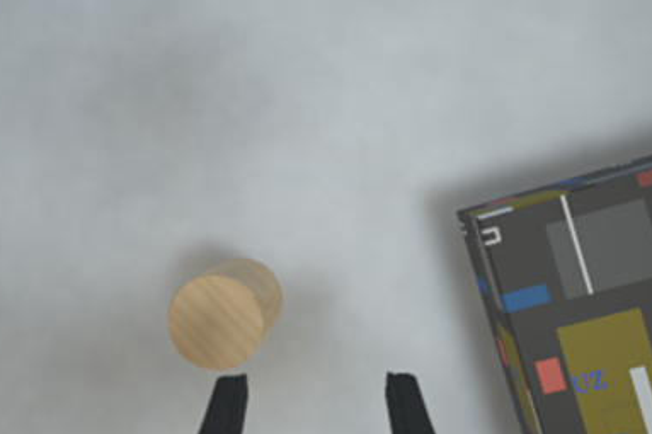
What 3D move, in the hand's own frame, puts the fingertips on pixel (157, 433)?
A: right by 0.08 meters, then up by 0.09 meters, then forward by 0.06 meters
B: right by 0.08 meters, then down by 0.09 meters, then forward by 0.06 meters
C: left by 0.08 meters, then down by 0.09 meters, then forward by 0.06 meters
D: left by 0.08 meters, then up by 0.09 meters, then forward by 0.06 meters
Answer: C: left by 0.08 meters, then down by 0.09 meters, then forward by 0.06 meters
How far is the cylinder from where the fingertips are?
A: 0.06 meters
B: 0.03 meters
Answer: A: 0.06 meters
